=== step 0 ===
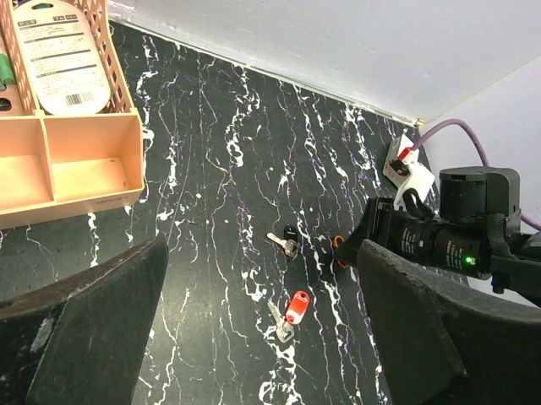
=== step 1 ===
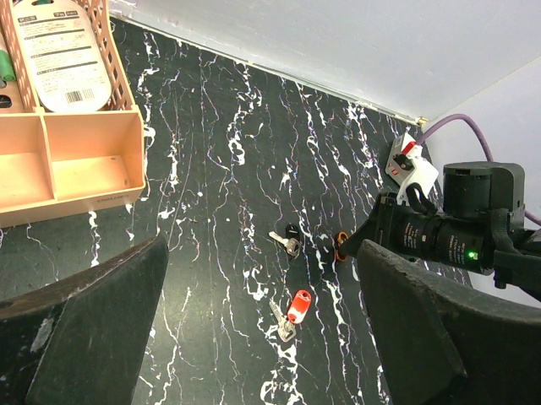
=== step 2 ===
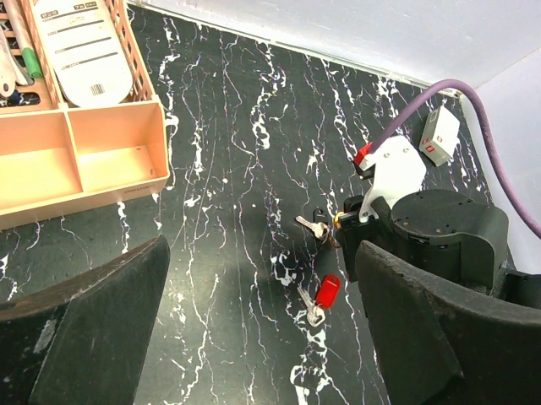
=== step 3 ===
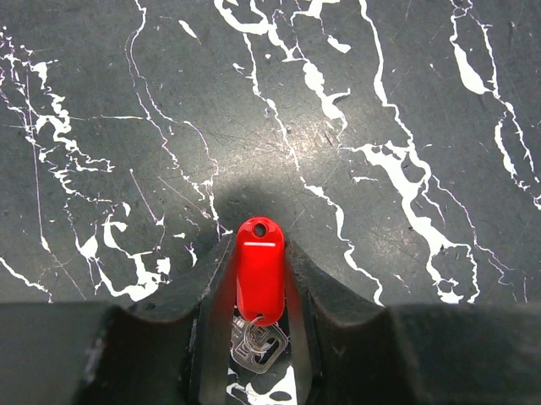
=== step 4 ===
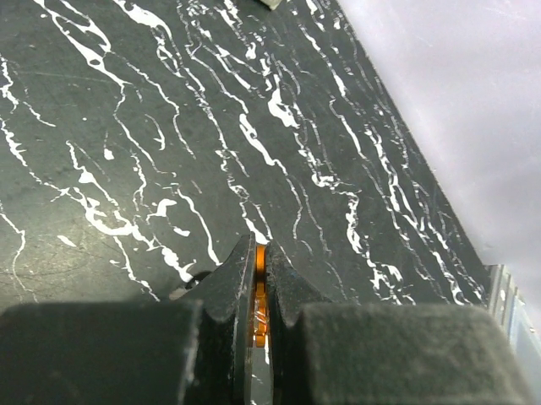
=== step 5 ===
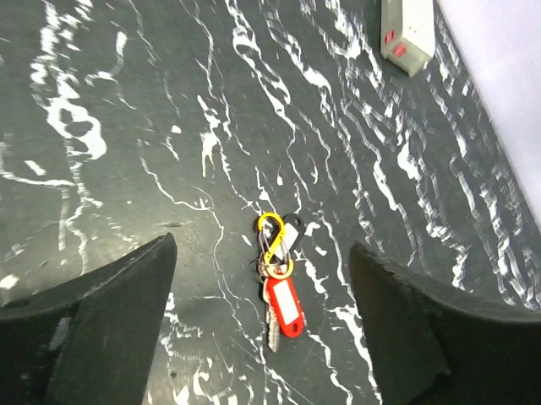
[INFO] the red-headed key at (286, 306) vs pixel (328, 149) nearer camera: The red-headed key at (286, 306).
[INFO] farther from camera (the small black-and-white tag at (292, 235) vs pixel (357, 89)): Pixel (357, 89).
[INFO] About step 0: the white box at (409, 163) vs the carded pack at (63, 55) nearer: The carded pack.
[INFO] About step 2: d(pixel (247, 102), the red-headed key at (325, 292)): 0.288 meters.
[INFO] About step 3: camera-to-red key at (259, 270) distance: 0.137 meters.
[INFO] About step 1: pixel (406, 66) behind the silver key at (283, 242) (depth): 0.212 meters.
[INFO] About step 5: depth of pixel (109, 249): 0.199 meters.
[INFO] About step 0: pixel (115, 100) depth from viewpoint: 0.366 meters.
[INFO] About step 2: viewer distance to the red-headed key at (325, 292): 0.428 meters.
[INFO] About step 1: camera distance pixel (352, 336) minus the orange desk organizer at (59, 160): 0.127 meters.
